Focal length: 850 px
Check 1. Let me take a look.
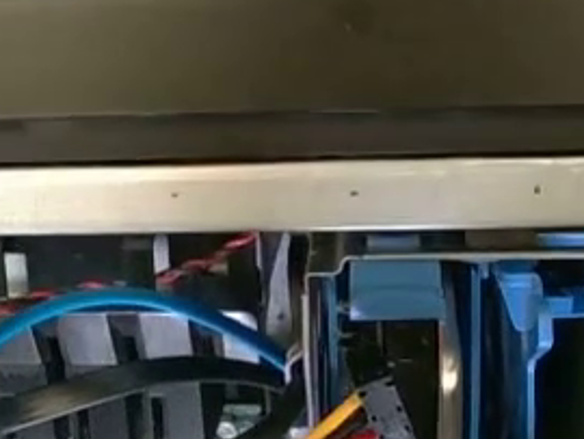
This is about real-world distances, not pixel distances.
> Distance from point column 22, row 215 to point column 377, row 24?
approx. 0.063 metres
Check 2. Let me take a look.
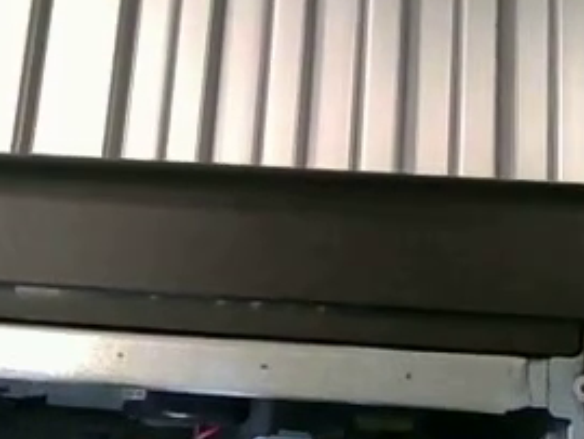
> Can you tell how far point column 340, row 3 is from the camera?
approx. 0.368 metres
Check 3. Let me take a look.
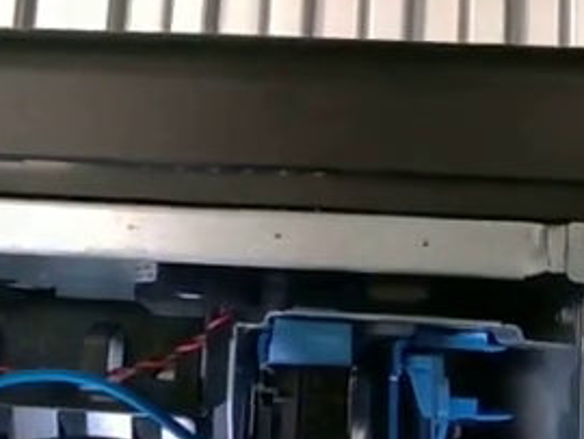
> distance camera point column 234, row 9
approx. 0.351 metres
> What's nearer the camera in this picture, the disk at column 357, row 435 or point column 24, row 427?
the disk at column 357, row 435
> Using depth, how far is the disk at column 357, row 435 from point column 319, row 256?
approx. 0.044 metres
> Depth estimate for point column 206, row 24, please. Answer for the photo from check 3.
approx. 0.351 metres
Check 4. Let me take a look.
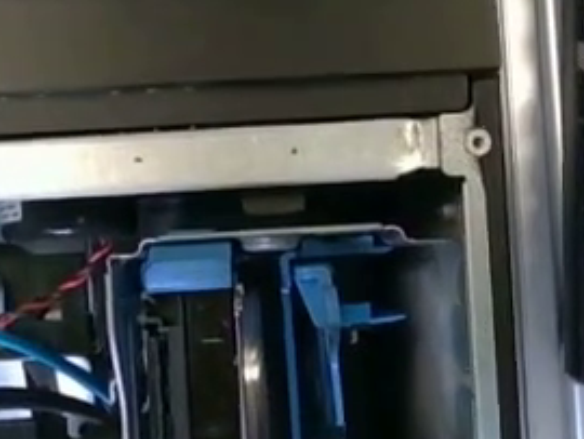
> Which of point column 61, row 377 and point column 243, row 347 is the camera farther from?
point column 61, row 377
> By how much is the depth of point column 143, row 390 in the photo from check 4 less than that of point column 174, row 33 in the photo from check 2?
0.199 metres
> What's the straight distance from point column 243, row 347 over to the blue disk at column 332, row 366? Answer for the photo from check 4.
approx. 0.027 metres
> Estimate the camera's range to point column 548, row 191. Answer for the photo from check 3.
approx. 0.161 metres
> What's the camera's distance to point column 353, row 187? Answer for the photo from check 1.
approx. 0.132 metres
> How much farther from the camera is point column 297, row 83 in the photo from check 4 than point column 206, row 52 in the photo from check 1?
0.025 metres
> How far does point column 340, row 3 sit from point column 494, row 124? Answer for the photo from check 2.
approx. 0.084 metres
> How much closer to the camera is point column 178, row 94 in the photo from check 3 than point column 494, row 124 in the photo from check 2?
0.186 metres
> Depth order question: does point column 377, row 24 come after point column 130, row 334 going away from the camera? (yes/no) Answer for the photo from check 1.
no
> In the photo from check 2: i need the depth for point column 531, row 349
approx. 0.163 metres
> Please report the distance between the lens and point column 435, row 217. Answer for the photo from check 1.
approx. 0.133 metres
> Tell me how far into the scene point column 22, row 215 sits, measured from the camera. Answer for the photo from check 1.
approx. 0.136 metres
